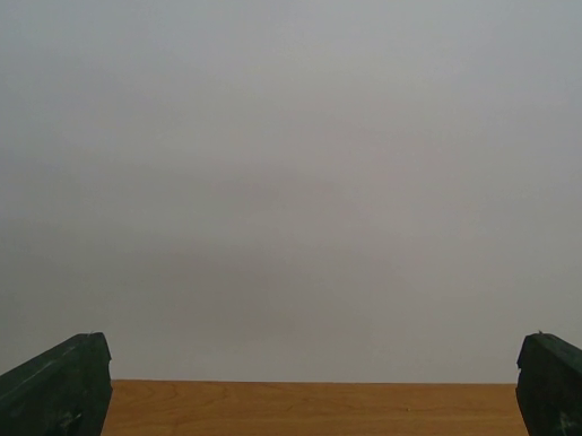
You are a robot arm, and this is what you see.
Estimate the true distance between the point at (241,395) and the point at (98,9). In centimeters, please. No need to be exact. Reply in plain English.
The point at (98,9) lies at a distance from the point at (241,395) of about 45 centimetres.
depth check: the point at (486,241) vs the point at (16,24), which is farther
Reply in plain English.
Comparing the point at (16,24) and the point at (486,241), the more distant object is the point at (486,241).
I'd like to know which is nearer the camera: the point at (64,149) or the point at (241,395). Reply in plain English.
Comparing how far the point at (64,149) and the point at (241,395) are from the camera, the nearer is the point at (64,149).
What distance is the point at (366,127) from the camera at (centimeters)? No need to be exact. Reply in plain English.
From where the picture was taken, the point at (366,127) is about 42 centimetres away.
